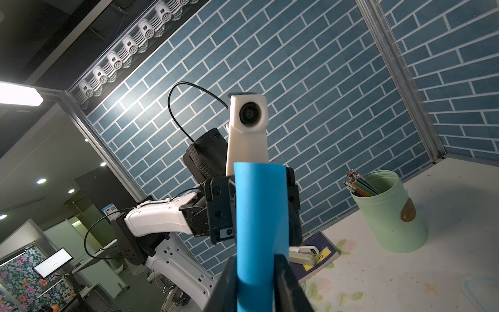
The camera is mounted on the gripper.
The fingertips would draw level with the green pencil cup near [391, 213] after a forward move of 24.0 centimeters.
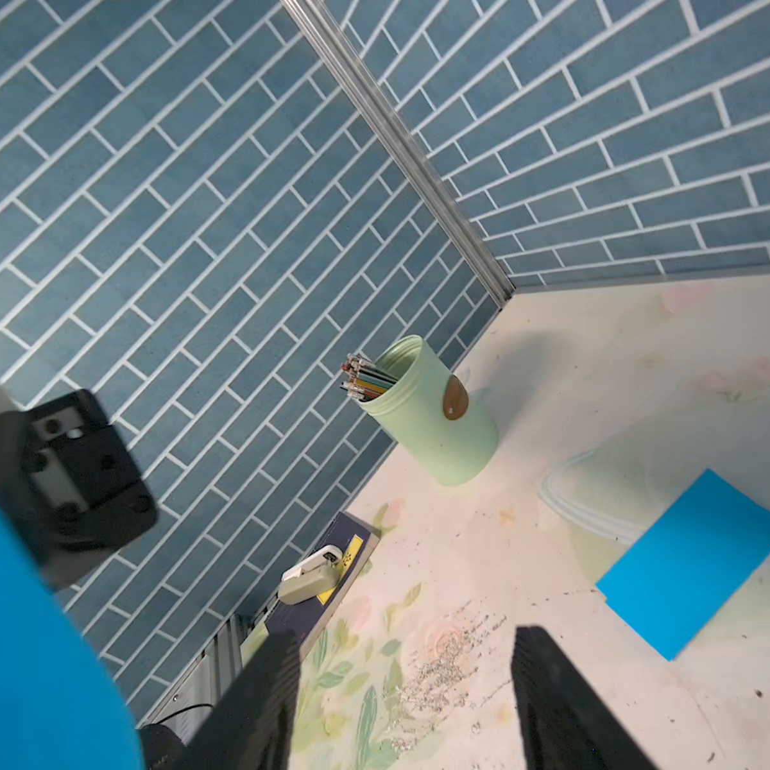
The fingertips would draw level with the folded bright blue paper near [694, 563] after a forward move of 16.5 centimeters.
